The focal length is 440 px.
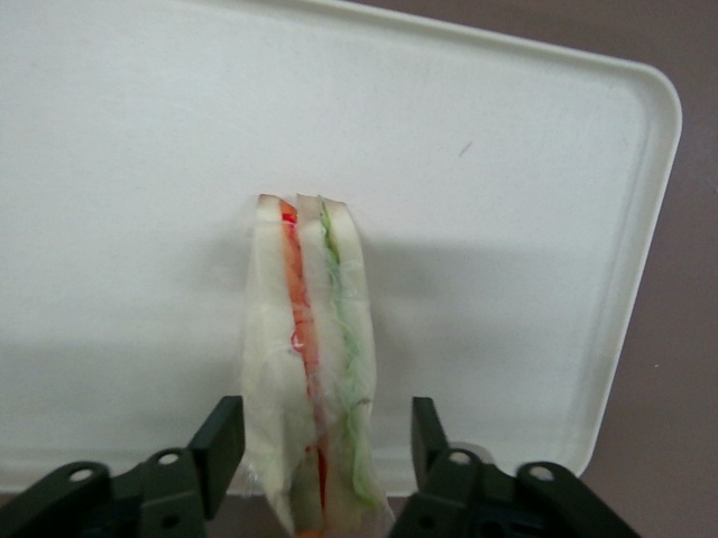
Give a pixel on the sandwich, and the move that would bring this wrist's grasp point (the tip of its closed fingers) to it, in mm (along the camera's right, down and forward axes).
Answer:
(311, 346), offset (-9, -23, 16)

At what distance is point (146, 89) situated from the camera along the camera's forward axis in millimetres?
206

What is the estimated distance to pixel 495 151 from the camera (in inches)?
9.33

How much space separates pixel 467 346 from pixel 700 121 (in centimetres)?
18.6

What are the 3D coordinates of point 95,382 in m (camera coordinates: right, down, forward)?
(-0.144, 0.059, 0.234)

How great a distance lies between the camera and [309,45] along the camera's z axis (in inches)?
8.34

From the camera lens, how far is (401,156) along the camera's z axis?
0.231m

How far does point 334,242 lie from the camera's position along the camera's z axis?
0.206 metres

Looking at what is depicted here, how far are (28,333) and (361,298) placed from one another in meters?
0.175

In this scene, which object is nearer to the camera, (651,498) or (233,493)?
(233,493)

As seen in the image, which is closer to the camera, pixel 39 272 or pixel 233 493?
pixel 39 272

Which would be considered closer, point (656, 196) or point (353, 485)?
point (353, 485)

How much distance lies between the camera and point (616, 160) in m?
0.248

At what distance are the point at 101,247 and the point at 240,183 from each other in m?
0.077

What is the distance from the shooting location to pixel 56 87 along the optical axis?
0.659ft

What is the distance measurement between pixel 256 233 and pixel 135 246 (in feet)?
0.223

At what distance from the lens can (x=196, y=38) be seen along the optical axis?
20.4 centimetres

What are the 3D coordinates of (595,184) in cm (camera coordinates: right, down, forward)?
(13.4, -5.2, 24.9)
